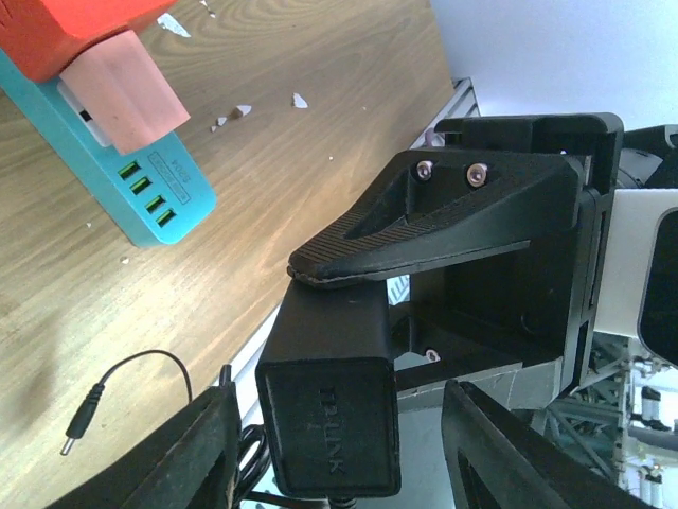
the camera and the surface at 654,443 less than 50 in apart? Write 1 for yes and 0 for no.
0

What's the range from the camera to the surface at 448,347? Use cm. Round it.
Maybe 15 cm.

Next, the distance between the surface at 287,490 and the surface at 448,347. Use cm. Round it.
9 cm

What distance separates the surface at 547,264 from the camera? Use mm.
It's roughly 131 mm from the lens.

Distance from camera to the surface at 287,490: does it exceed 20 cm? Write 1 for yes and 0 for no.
0

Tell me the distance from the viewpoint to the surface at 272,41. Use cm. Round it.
It's about 34 cm away.

